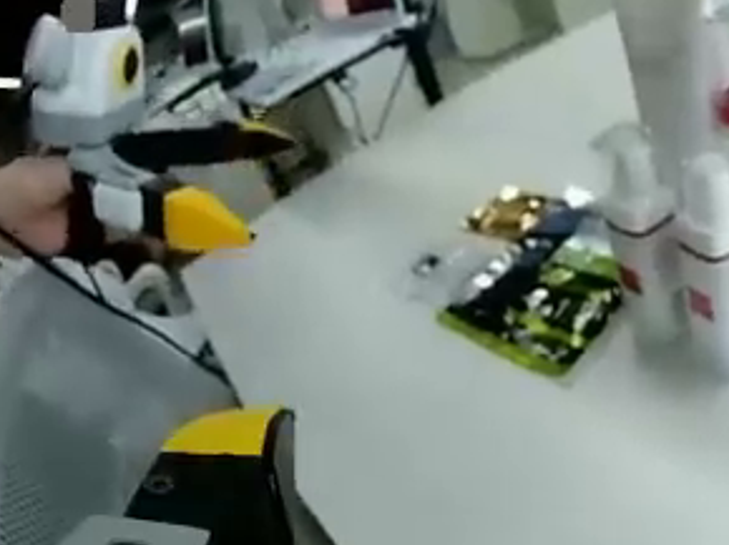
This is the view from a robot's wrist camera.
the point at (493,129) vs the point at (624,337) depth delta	12.8 inches
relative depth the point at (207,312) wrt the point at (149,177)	10.0 inches
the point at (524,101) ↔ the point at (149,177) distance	20.0 inches
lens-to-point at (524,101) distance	24.7 inches
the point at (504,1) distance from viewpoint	131.8 inches
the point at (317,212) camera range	24.2 inches
